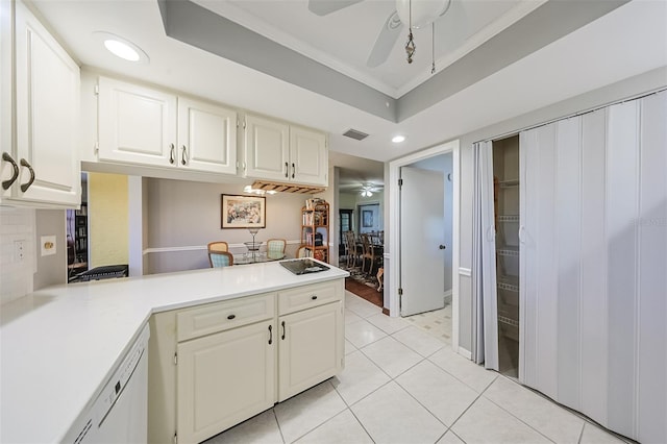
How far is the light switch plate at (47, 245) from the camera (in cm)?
129.9
